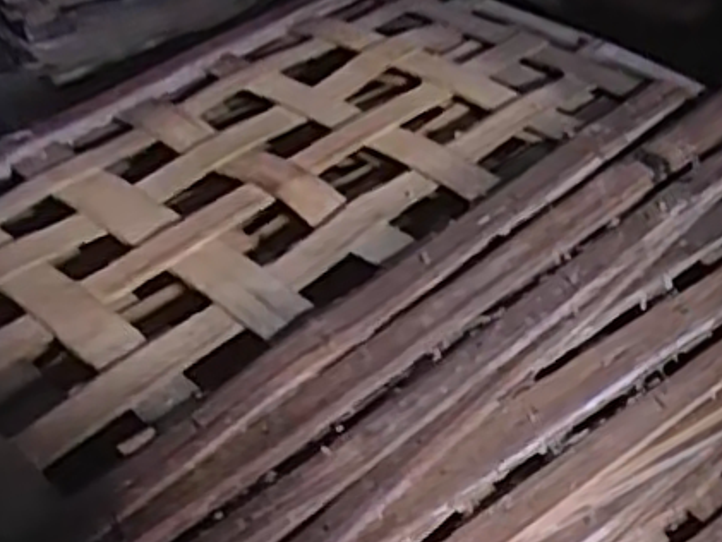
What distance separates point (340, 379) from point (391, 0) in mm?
402

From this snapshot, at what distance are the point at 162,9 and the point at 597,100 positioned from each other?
1.216ft

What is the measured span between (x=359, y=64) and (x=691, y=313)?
297 mm

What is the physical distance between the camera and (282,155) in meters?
0.690

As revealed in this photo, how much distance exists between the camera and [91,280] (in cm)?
60.5

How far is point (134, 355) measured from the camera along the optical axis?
0.551m

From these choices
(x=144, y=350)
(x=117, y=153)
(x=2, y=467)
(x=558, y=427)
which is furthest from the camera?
(x=117, y=153)

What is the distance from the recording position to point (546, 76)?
0.744 metres

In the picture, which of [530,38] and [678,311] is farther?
[530,38]

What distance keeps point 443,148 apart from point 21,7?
38.5 centimetres

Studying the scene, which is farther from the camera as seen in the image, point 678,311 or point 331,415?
point 678,311

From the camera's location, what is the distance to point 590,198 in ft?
2.115

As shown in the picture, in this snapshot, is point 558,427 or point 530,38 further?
point 530,38

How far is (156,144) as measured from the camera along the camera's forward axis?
71.2 centimetres

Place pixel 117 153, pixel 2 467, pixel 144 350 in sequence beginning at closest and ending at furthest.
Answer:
pixel 2 467 → pixel 144 350 → pixel 117 153

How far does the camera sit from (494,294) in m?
0.601

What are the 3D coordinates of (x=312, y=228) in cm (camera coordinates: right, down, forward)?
(-2.8, -2.5, 61.9)

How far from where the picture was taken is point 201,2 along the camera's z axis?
881 millimetres

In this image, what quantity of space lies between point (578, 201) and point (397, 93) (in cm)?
17.0

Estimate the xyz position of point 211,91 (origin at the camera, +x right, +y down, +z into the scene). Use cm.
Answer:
(-10.8, -13.0, 76.6)

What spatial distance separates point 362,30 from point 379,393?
0.354m

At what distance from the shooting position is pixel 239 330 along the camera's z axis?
565 millimetres

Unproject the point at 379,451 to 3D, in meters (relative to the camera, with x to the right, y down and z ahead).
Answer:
(0.010, 0.093, 0.534)
